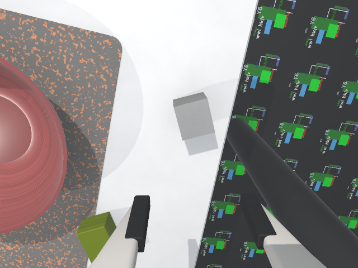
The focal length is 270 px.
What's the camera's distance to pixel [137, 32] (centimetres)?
roughly 24.0 cm
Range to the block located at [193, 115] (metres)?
roughly 0.237 m
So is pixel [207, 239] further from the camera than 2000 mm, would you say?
nope
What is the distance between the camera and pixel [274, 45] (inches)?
roughly 35.1 in
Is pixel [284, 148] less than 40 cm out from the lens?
nope
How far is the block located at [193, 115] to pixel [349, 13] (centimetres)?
roughly 90.4 cm
